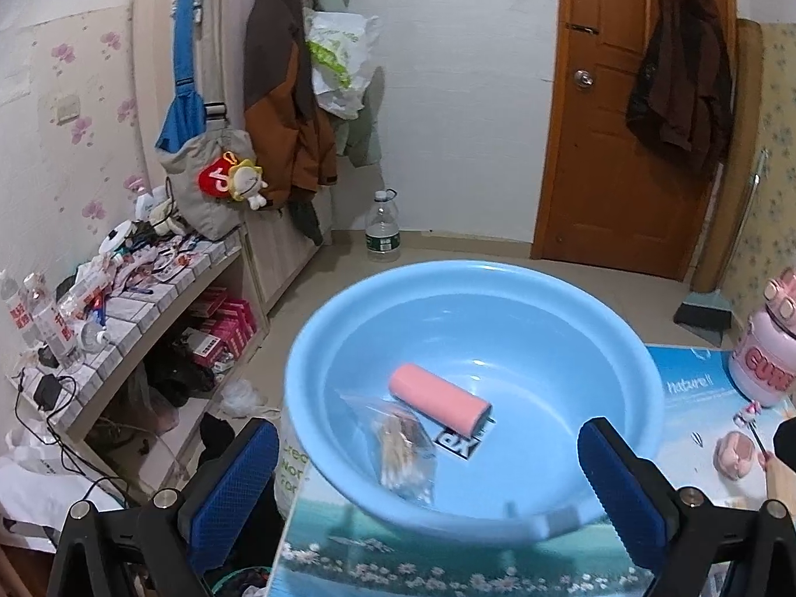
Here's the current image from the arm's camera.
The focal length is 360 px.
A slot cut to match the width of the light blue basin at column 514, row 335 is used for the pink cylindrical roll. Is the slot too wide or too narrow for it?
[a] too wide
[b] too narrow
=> a
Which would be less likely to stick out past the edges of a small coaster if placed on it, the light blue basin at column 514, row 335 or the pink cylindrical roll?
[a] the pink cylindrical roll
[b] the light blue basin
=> a
